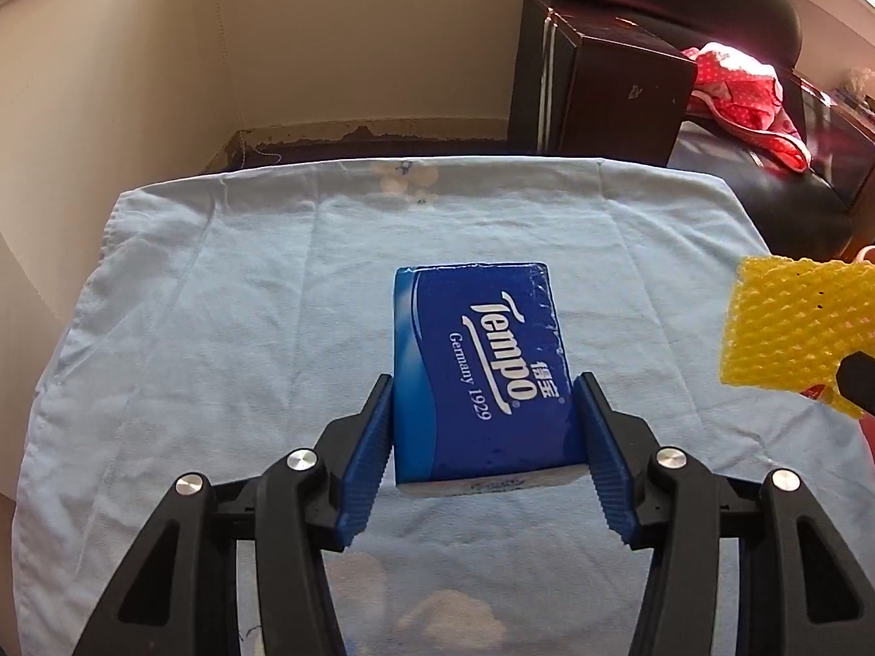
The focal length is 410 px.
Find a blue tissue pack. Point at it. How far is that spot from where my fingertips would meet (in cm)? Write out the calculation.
Where the fingertips would meet: at (487, 386), depth ~ 13.1 cm
Blue tissue pack: at (486, 417), depth ~ 10.4 cm
Ahead = object depth - fingertip depth = 10.4 - 13.1 = -2.7 cm
Right of the fingertips ~ 0.0 cm
Down from the fingertips ~ 0.2 cm
Straight-line distance = sqrt(ahead**2 + right**2 + down**2) = sqrt((-2.7)**2 + 0.0**2 + 0.2**2) = 2.7 cm
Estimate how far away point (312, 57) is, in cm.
102.7
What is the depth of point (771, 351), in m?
0.12
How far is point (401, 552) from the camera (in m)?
0.13
